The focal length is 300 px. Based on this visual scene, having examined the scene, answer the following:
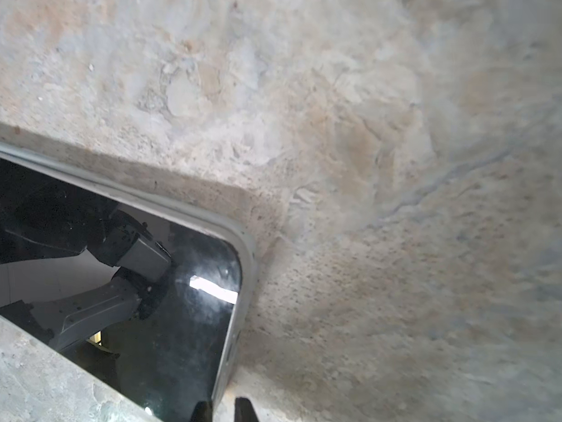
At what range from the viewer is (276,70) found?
9.6 centimetres

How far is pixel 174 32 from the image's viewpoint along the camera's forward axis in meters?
0.100

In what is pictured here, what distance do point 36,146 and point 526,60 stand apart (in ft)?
0.524

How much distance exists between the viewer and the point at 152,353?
9.9 cm

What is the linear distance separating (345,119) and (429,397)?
0.082 m

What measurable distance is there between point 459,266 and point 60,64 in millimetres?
149

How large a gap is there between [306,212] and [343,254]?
16 mm

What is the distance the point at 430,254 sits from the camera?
95 millimetres

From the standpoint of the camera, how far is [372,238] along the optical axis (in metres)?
0.097

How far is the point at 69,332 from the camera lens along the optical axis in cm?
10.4

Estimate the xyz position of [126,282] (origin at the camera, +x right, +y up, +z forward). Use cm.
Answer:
(-5.4, -2.3, 9.7)

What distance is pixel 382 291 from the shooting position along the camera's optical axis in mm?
98

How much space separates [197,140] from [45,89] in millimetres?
70

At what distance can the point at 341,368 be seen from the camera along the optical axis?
0.335ft

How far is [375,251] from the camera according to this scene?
0.318ft

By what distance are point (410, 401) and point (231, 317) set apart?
0.061 meters

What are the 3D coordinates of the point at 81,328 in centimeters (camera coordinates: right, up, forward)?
(-7.8, -4.3, 10.3)

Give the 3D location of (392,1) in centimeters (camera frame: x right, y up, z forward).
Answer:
(2.6, 4.9, 9.0)
